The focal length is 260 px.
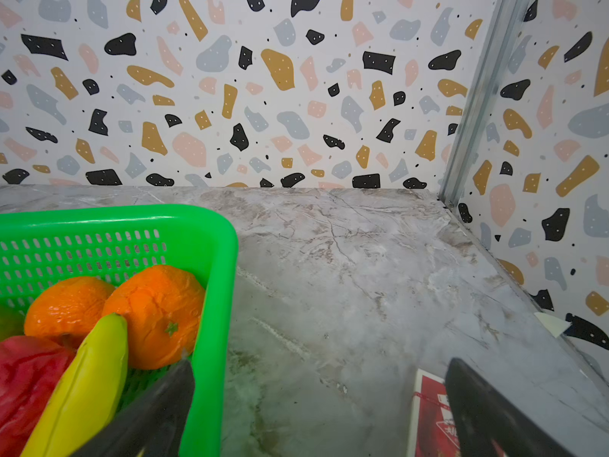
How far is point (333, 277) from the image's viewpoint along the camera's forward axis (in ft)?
0.98

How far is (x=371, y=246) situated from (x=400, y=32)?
12.27 inches

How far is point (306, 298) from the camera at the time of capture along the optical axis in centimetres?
27.3

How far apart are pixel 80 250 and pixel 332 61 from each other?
0.39 meters

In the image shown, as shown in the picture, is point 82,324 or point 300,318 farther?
point 300,318

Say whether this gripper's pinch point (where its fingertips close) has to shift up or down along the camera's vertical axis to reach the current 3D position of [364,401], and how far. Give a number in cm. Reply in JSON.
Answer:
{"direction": "down", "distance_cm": 7.4}

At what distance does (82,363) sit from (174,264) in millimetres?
95

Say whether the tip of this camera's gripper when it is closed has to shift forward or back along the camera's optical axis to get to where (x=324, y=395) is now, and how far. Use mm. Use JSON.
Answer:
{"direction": "forward", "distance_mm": 103}

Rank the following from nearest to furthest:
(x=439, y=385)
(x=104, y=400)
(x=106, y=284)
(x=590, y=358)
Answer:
1. (x=104, y=400)
2. (x=439, y=385)
3. (x=106, y=284)
4. (x=590, y=358)

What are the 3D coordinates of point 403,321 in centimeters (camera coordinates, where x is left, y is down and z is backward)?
(-10.0, 8.7, -25.0)

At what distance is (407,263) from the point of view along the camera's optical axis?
31.9 cm

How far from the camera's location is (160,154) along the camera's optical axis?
481 mm

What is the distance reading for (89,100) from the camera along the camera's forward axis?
43.7 cm

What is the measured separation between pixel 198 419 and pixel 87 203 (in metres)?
0.46

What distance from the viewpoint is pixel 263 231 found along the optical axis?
1.226ft

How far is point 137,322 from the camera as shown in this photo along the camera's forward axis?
0.582 feet

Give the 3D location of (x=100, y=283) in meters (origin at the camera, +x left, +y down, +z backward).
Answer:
(0.164, 0.042, -0.218)

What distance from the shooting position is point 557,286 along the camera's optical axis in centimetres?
30.1

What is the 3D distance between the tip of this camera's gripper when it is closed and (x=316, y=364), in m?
0.14

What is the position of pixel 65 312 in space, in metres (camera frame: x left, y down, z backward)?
(0.173, 0.057, -0.198)

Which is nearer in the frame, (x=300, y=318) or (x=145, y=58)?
(x=300, y=318)

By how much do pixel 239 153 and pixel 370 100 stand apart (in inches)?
9.76

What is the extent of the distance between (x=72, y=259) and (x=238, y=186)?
0.31 meters

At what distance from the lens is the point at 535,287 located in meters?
0.33

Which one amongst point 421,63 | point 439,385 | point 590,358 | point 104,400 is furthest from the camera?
point 421,63

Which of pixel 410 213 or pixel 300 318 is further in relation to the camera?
pixel 410 213

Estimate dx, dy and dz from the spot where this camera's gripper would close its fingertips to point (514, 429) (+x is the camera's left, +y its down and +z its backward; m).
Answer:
(-0.047, -0.003, 0.035)
